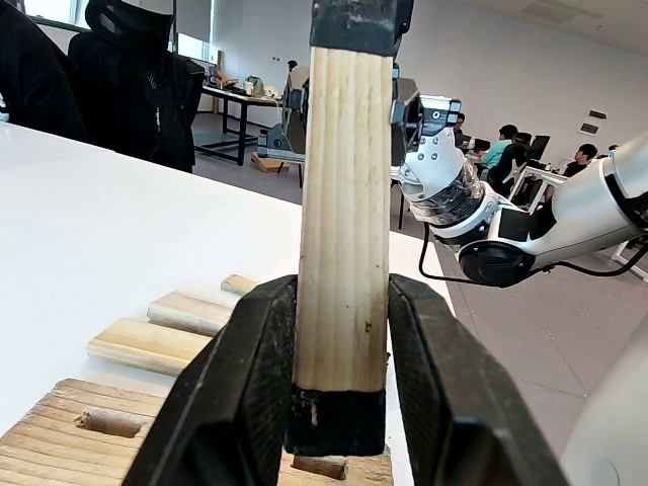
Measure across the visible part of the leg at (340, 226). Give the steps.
True span ≈ 2.7 cm
Endpoints: (302, 224), (388, 230)
Span in the image = √((388 − 302)² + (230 − 224)²) = 86 px
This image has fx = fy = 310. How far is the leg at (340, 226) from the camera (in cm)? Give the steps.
Distance = focal length × true span ÷ span in the image = 310 × 2.7 ÷ 86 = 9.7 cm
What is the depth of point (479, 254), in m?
0.328
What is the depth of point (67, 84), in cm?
79.8
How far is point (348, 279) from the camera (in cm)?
9.3
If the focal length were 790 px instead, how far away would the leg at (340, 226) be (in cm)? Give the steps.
Distance = focal length × true span ÷ span in the image = 790 × 2.7 ÷ 86 = 24.8 cm
